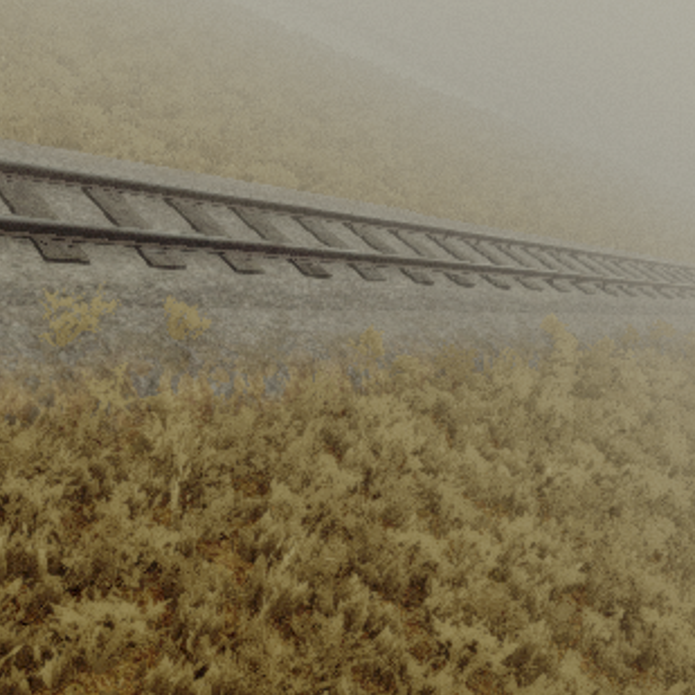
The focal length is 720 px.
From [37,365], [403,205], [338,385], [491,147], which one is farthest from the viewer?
[491,147]

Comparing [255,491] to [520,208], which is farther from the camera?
[520,208]

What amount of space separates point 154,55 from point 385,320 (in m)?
14.5

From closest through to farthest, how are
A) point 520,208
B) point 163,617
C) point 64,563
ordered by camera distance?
point 64,563, point 163,617, point 520,208

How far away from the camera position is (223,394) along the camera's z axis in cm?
758

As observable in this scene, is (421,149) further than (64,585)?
Yes

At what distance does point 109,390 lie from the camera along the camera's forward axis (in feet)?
20.9

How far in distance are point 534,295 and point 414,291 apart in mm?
3358

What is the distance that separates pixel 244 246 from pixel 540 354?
200 inches

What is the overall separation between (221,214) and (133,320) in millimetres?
3523

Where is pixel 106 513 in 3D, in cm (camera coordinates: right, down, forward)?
(-155, 110, 521)

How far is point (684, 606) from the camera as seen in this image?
6.62 meters

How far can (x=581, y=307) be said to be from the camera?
14141 millimetres

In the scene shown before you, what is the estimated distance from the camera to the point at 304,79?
27.7m

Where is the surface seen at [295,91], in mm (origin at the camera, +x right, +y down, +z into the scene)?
(-1614, -8838, 24975)

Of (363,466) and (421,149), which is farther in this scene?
(421,149)

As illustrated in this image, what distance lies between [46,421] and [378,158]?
49.9ft

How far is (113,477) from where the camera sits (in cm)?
626

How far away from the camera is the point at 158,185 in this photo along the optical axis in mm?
10167

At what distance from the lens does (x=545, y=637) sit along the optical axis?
5.80 meters

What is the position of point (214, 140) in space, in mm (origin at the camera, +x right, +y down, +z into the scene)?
(-2448, -4035, 14399)
